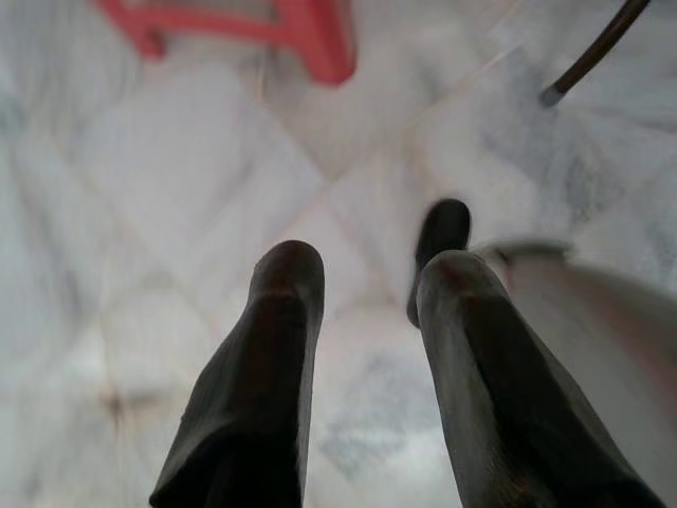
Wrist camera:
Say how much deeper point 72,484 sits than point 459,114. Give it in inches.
4.7
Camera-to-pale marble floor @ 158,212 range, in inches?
26.9
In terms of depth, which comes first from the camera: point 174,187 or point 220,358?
point 220,358
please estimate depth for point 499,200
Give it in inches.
25.1
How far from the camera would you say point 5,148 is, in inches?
27.4
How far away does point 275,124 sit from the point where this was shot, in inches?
25.8
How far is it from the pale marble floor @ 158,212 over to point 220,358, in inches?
26.7
